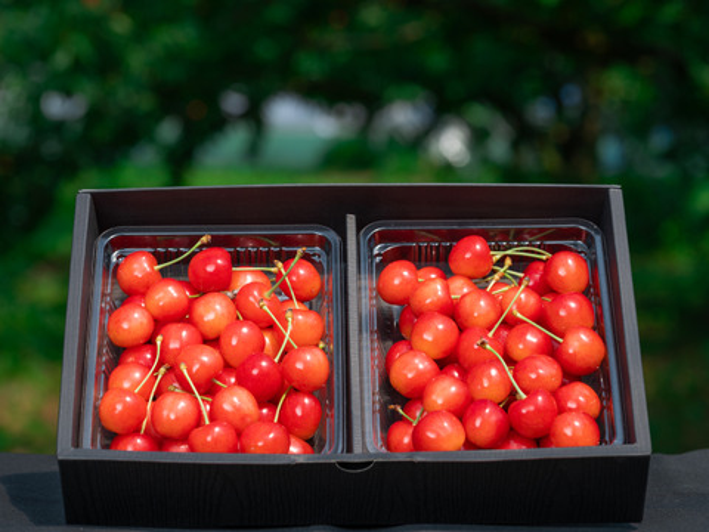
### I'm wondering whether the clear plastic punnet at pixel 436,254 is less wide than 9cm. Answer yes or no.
no

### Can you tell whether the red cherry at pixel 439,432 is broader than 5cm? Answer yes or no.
no

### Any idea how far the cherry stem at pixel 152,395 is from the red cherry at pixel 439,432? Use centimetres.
around 12.9cm

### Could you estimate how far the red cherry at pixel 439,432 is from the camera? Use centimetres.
around 48.2cm

